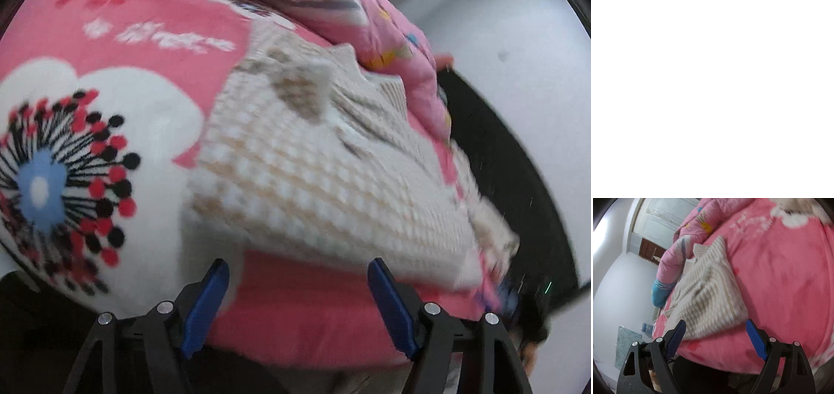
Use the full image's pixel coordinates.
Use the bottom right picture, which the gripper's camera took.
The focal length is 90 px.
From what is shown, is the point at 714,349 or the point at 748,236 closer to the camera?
the point at 714,349

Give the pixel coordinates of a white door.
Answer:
(660,220)

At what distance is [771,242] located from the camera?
137 mm

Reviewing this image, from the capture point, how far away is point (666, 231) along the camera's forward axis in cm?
171.7

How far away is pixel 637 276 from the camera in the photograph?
1908mm

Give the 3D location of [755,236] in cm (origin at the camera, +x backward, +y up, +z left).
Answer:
(-18.7, 15.8, -10.3)

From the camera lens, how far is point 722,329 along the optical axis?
0.153 m

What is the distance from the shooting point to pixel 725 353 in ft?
0.466

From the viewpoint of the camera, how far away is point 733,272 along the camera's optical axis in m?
0.200

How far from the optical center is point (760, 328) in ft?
0.358

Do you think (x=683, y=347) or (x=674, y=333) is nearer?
(x=674, y=333)

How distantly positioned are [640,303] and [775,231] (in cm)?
262.4

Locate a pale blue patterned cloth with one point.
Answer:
[626, 342]

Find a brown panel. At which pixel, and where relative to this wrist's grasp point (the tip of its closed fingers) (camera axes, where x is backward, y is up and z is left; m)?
(648,249), offset (-1.843, 1.467, 2.014)

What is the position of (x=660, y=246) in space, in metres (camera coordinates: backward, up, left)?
(-2.038, 1.463, 1.622)

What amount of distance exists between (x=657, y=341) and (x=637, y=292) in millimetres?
2633

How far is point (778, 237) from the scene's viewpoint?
0.411 feet

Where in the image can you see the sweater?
(707, 297)

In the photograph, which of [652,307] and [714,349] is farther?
[652,307]

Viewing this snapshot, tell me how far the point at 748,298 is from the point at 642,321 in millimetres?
2412

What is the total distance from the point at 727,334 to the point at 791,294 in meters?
0.120
